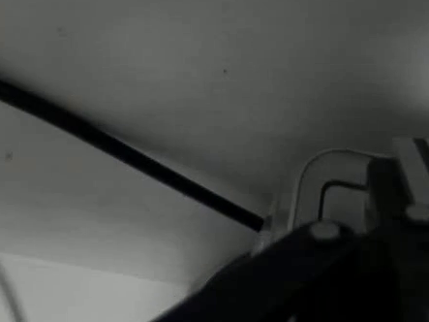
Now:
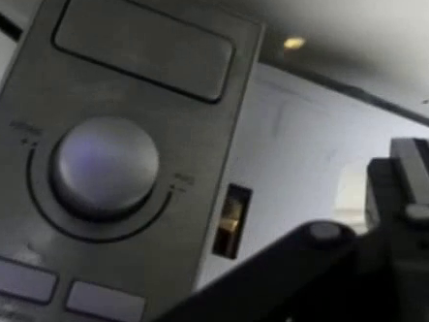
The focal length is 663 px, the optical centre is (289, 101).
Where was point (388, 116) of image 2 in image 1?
out of view
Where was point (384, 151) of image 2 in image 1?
out of view
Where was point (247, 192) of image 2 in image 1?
out of view
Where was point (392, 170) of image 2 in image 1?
on the gripper
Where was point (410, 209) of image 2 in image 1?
on the gripper
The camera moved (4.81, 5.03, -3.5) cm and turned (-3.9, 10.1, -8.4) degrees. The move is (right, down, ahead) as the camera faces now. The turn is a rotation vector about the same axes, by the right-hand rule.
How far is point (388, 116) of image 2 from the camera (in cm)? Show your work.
In image 1: out of view, so can't triangulate
Depth by eye ≈ 30.3 cm
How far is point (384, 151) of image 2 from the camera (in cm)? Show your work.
In image 1: out of view, so can't triangulate
Depth by eye ≈ 29.5 cm
